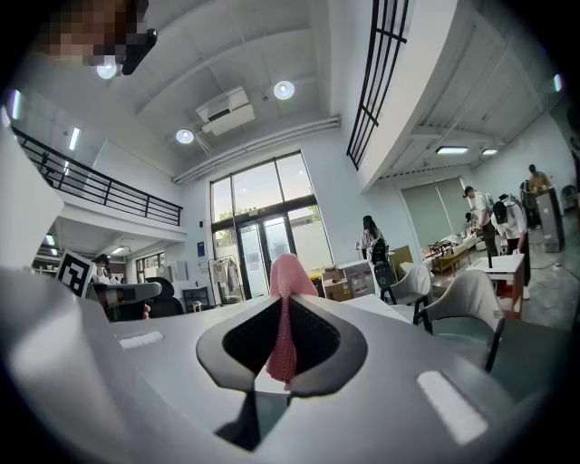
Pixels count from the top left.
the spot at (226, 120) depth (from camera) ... 2.87 m
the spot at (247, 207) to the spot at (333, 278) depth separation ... 1.35 m
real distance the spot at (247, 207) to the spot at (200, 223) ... 1.56 m
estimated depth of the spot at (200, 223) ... 3.81 m
